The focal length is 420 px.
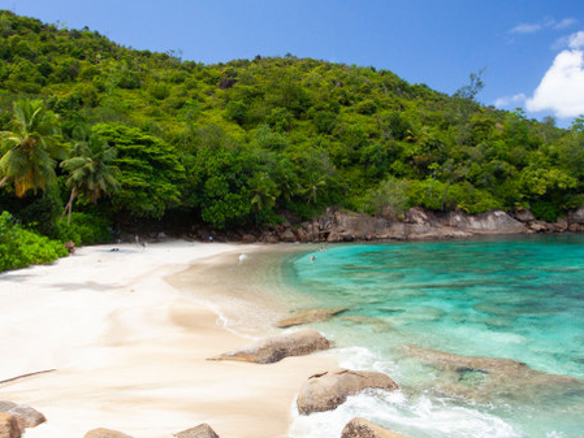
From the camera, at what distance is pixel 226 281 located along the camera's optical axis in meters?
24.6

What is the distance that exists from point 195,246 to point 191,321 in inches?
1226

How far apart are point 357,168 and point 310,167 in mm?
14382

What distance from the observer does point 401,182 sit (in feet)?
213

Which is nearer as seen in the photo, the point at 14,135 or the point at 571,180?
the point at 14,135

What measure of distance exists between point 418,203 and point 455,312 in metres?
49.4

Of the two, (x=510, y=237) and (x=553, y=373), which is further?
(x=510, y=237)

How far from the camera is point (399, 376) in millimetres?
10505

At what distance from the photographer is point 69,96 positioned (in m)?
64.0

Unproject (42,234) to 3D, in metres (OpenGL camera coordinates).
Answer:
(-20.12, -1.28, -32.61)

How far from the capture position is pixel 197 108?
78.1 m

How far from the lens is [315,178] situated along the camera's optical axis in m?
60.1

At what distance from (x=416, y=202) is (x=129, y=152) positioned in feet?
137

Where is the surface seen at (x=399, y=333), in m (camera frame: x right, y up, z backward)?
(3.69, -3.96, -14.38)

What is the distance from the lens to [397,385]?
9727mm

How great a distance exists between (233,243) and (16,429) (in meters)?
45.8

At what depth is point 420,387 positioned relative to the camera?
9.84 m

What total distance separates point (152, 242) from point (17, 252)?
23172 mm

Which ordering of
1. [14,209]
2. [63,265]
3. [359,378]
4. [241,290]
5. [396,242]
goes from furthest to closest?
[396,242], [14,209], [63,265], [241,290], [359,378]

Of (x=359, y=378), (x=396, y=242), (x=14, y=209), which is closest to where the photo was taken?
(x=359, y=378)

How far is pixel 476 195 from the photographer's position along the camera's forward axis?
223 feet

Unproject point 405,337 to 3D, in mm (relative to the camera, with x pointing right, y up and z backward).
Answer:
(3743, -3967, -13925)

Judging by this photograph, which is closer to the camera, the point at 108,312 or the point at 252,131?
the point at 108,312
